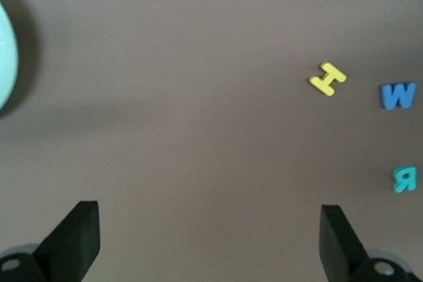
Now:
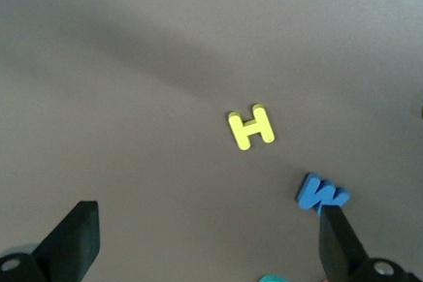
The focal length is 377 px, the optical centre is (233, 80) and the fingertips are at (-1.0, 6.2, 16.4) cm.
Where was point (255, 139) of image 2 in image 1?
[334, 84]
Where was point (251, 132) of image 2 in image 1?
[329, 81]
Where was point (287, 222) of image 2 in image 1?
[387, 125]
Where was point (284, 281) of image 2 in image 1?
[409, 165]
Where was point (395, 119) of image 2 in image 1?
[412, 18]
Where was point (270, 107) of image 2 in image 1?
[331, 59]
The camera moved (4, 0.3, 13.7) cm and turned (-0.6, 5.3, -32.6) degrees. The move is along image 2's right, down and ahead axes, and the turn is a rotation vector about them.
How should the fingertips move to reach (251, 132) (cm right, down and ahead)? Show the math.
Same point in image 1: (329, 81)
Lens distortion: small
Corrected for the turn = (329, 81) rotated by (0.6, -5.3, 32.6) degrees = (280, 118)
Parallax in x = 280 - 251 = 29 px
Pixels from centre = 280 - 233 = 47 px
Depth = (focal length * move right - pixels from centre * move ahead) / parallax = (377 * 4 - 47 * 13.7) / 29 = (1508 - 643.9) / 29 = 864.1 / 29 = 29.8 cm
Right of the camera = (x - centre x) * depth / focal length = (251 - 233) * 29.8 / 377 = 1.4 cm
Down from the camera = (y - centre y) * depth / focal length = (132 - 80) * 29.8 / 377 = 4.1 cm
From the fingertips = (right, down, depth) - fingertips = (1.4, 4.1, 29.8) - (-1.0, 6.2, 16.4) = (2.4, -2.1, 13.4) cm
Would the fingertips close on that exact spot? no
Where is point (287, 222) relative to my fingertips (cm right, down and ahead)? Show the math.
Same point in image 1: (387, 125)
Lens distortion: small
Corrected for the turn = (387, 125) rotated by (0.6, -5.3, 32.6) degrees = (304, 184)
Parallax in y = 184 - 222 = -38 px
Pixels from centre = 184 - 80 = 104 px
Depth = (focal length * move down - pixels from centre * move ahead) / parallax = (377 * 0.3 - 104 * 13.7) / (-38) = (113.1 - 1424.8) / (-38) = -1311.7 / (-38) = 34.5 cm
Right of the camera = (x - centre x) * depth / focal length = (287 - 233) * 34.5 / 377 = 4.9 cm
Down from the camera = (y - centre y) * depth / focal length = (222 - 80) * 34.5 / 377 = 13.0 cm
From the fingertips = (right, down, depth) - fingertips = (4.9, 13.0, 34.5) - (-1.0, 6.2, 16.4) = (5.9, 6.8, 18.1) cm
Would the fingertips close on that exact spot? no
